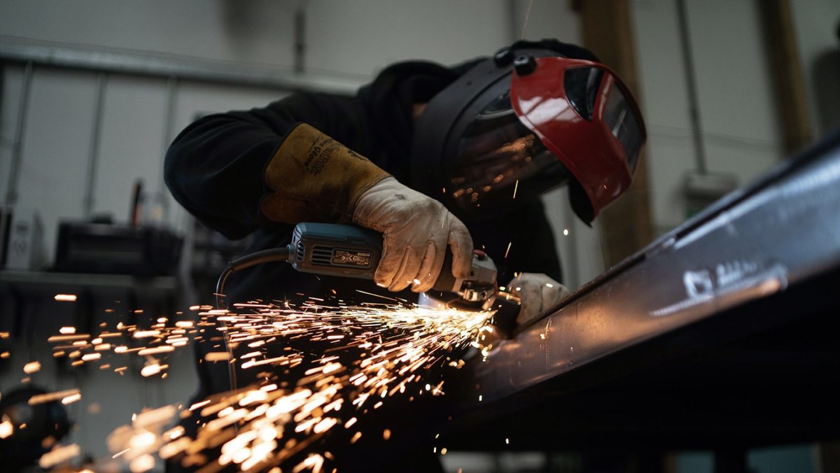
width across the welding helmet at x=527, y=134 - 22 cm
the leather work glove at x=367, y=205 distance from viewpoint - 101 cm
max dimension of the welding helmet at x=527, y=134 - 33 cm
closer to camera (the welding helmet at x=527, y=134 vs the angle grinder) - The angle grinder
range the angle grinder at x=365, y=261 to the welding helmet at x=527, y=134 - 36 cm
